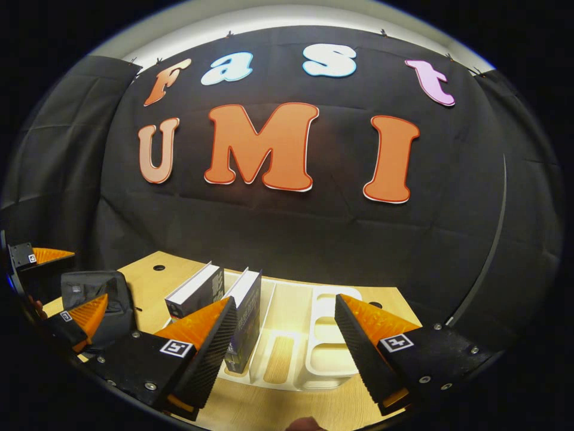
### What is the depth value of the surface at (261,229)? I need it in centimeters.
It's roughly 60.8 centimeters from the lens.

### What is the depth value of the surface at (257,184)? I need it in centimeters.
It's roughly 55.9 centimeters from the lens.

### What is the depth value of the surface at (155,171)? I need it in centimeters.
It's roughly 62.3 centimeters from the lens.

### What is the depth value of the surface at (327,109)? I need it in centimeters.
It's roughly 45.7 centimeters from the lens.

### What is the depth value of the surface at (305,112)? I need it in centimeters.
It's roughly 46.7 centimeters from the lens.

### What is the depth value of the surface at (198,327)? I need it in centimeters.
It's roughly 8.9 centimeters from the lens.

